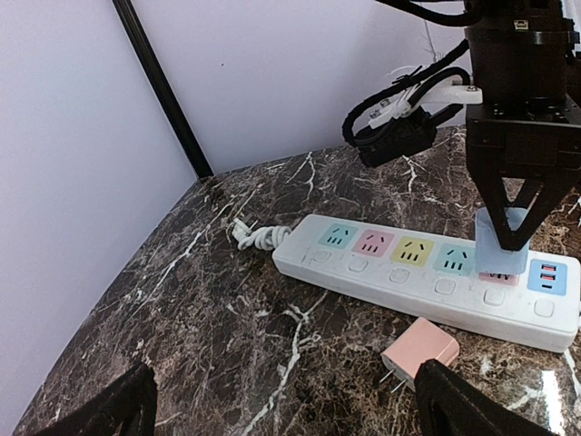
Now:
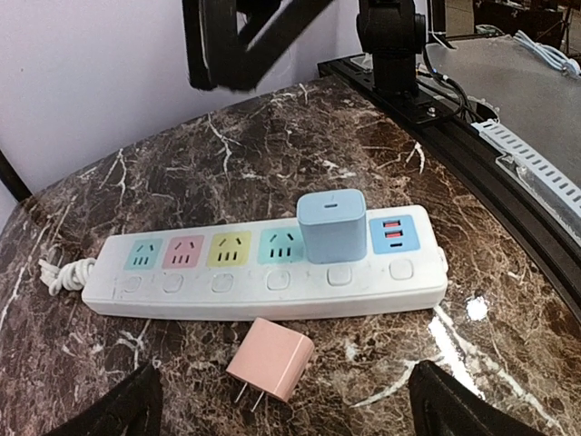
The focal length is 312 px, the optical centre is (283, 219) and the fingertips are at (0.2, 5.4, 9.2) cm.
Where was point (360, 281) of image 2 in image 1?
[509, 306]
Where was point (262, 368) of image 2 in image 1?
[414, 357]
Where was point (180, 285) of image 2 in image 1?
[363, 268]
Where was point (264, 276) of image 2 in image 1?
[435, 280]
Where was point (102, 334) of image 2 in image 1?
[270, 303]
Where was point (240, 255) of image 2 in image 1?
[420, 258]
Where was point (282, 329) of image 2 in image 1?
[438, 330]
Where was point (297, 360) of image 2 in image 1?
[443, 359]
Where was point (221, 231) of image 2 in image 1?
[409, 235]
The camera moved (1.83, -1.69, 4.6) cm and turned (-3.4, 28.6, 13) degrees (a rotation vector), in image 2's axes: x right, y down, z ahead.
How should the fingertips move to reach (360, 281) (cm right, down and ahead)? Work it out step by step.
Match in image 1: (509, 306)
Lens distortion: too large to triangulate
Depth by eye ≈ 19.6 cm
Right of the camera ≈ 5.1 cm
Down from the camera ≈ 4.0 cm
Offset = (right, down, depth) - fingertips = (5.1, 4.0, 19.6) - (0.2, 5.4, 9.2) = (4.9, -1.4, 10.4) cm
Is that point where the fingertips would close? no
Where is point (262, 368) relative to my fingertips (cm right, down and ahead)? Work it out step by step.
Match in image 1: (414, 357)
Lens distortion: large, but it has little effect on this depth
With the camera's turn undone = (414, 357) rotated by (3.4, -28.6, -13) degrees = (274, 311)
Disparity in y = 311 - 368 = -57 px
Pixels from centre = 311 - 219 = 92 px
Depth = (focal length × move down - pixels from centre × move ahead) / disparity = (312 × (-1.69) - 92 × 4.6) / (-57) = (-527.28 - 423.2) / (-57) = -950.48 / (-57) = 16.7 cm
Right of the camera ≈ -1.2 cm
Down from the camera ≈ 8.6 cm
Offset = (right, down, depth) - fingertips = (-1.2, 8.6, 16.7) - (0.2, 5.4, 9.2) = (-1.4, 3.2, 7.5) cm
Is that point where the fingertips would close? no
